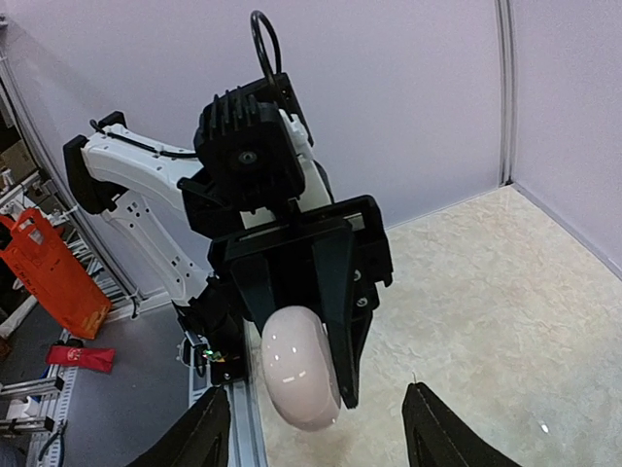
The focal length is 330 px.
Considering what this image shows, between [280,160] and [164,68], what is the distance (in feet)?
1.706

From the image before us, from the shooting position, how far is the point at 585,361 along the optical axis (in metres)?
0.368

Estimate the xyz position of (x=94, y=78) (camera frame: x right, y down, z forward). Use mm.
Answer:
(-402, -284, 476)

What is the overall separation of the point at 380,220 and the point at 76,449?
717 mm

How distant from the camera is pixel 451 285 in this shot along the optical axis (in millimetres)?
572

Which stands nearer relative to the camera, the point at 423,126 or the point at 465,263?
the point at 465,263

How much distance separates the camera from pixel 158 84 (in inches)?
20.37

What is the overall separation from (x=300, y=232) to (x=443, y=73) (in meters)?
0.623

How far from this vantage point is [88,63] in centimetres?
45.8

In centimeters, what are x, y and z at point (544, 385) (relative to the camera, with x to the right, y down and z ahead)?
(34.3, 22.6, 37.0)

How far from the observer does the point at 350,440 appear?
0.403 meters

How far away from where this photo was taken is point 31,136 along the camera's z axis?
48.1cm

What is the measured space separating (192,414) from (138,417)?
590 mm

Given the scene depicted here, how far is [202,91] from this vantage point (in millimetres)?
547

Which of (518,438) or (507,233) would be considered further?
(507,233)

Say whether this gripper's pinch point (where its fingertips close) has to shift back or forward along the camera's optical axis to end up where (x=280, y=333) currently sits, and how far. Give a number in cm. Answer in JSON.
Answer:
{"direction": "forward", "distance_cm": 2.2}

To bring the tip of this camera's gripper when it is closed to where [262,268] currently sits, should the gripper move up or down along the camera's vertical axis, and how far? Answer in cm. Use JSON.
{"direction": "up", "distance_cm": 3.5}

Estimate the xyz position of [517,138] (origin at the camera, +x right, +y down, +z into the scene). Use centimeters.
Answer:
(51.9, -23.7, 70.7)

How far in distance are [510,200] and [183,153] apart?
72.9cm

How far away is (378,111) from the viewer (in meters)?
0.634

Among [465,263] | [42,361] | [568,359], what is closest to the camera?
[568,359]

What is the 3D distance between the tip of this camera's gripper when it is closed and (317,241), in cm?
8.3

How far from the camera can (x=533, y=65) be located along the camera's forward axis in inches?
21.53

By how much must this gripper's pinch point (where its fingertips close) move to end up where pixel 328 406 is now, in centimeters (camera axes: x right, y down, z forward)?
(0.4, 0.7, 1.0)

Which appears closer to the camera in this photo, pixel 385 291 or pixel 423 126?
pixel 385 291

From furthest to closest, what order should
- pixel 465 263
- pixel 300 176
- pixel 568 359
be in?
pixel 465 263, pixel 568 359, pixel 300 176

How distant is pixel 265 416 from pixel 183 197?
36.6 cm
